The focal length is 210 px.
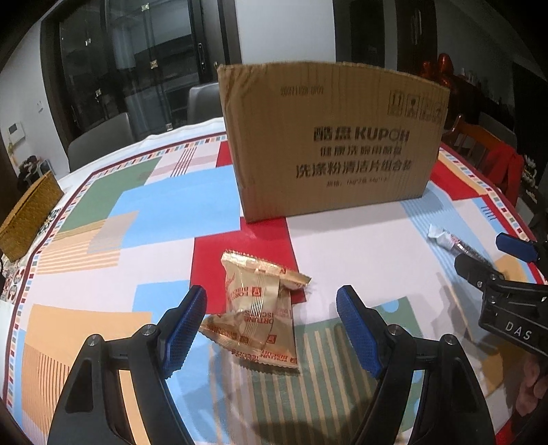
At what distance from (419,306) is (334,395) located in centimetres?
10.0

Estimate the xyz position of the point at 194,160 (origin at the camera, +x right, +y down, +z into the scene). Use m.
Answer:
(-0.142, -0.133, 0.352)

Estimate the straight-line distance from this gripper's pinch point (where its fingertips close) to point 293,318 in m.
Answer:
0.037

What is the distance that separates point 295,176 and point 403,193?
14.1 cm

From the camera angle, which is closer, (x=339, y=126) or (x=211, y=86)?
(x=339, y=126)

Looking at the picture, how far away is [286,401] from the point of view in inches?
4.10

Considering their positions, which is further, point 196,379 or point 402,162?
point 402,162

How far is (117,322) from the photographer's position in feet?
0.475

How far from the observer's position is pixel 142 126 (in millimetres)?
1210

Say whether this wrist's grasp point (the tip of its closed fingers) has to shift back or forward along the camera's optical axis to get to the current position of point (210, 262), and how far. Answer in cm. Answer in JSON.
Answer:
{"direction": "forward", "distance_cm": 5.7}

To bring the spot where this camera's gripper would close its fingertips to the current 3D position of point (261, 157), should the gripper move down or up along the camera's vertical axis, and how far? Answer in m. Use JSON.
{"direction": "up", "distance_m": 0.096}

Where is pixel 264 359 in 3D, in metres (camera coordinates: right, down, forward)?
(-0.004, 0.077, 0.111)

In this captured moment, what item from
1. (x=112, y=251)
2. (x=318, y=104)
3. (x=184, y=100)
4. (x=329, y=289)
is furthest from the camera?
(x=184, y=100)

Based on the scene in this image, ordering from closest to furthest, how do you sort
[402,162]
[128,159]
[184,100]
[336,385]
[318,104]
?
[336,385]
[318,104]
[402,162]
[128,159]
[184,100]

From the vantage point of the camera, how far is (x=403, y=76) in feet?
0.378

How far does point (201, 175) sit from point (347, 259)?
0.243m

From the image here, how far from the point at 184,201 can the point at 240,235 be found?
0.109 metres

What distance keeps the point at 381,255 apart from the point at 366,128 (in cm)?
11.6

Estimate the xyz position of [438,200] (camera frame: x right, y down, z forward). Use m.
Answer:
(0.234, -0.045, 0.224)

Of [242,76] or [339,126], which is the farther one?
[339,126]

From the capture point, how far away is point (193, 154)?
37.6 cm

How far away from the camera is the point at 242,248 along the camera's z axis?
19.7 centimetres

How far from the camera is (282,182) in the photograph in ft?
0.603

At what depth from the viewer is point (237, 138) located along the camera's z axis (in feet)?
0.489

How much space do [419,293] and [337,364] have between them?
0.312ft

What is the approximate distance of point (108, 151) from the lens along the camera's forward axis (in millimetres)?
582

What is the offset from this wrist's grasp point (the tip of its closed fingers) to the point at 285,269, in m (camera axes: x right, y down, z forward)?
(0.010, -0.008, 0.021)
